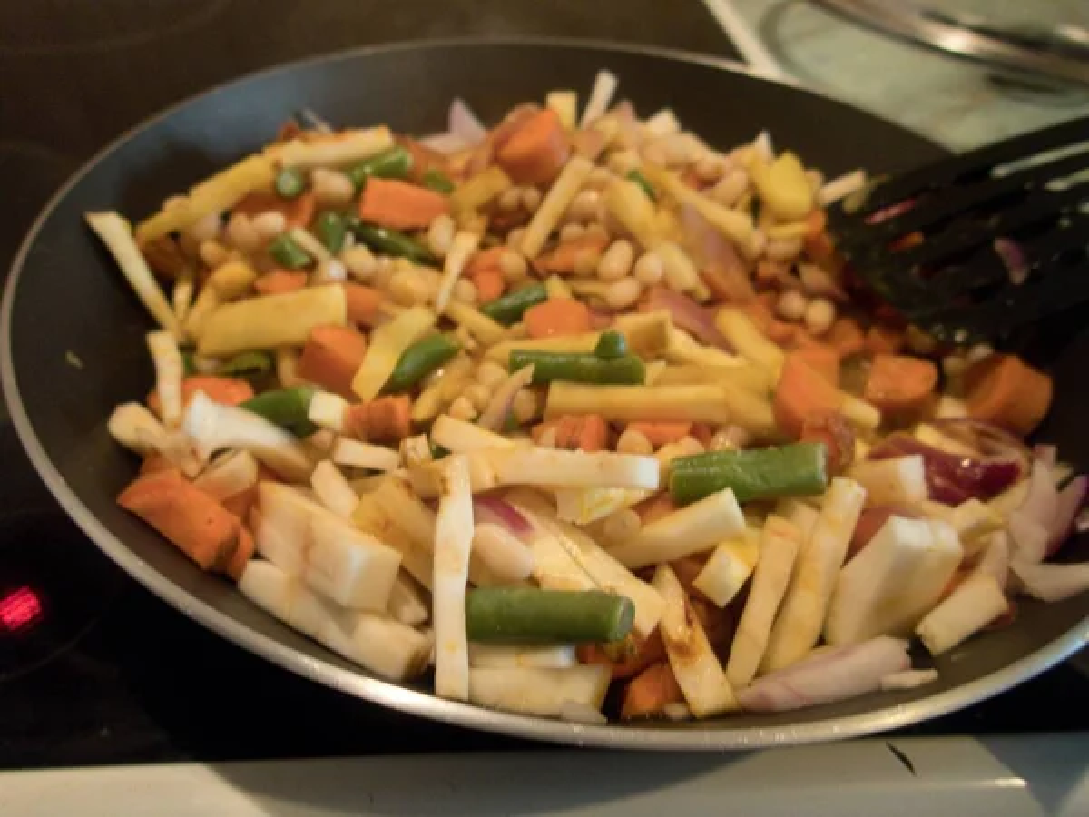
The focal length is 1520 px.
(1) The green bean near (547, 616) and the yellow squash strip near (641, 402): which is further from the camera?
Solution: the yellow squash strip
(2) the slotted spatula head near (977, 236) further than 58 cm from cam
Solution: no
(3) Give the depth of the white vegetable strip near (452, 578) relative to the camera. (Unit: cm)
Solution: about 33.8 cm
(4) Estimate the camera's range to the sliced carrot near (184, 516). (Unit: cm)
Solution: about 36.1 cm
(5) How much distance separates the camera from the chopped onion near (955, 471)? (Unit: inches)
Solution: about 15.6 in
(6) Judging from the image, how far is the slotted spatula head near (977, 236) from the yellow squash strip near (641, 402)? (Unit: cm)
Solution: about 11.3 cm
